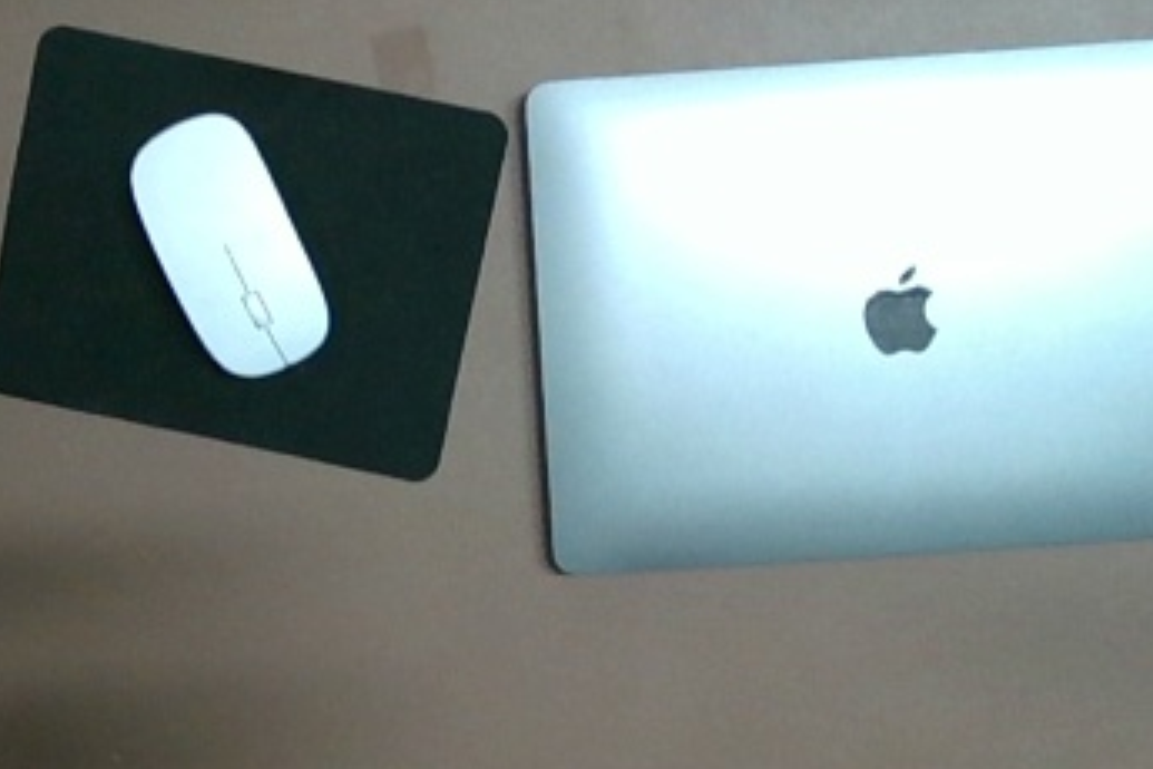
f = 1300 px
Which way, rightward or leftward in the camera's view, must the white mouse at pixel (222, 235) be slid to knock into the laptop at pixel (867, 309)?
rightward
To slide the laptop at pixel (867, 309) until it touches the white mouse at pixel (222, 235), which way, left or right, must the laptop at pixel (867, 309) be pushed as seen in the image?
left
When sorting by increasing size, is it an error if the black mousepad at pixel (386, 175) comes later than the white mouse at pixel (222, 235)?
no
If a report wrongly lists one of the laptop at pixel (867, 309) or the white mouse at pixel (222, 235) as the smaller, which one does it list?
the laptop
Which direction of camera yaw, right or left, would take the black mousepad at pixel (386, 175) farther from the middle of the image?
right
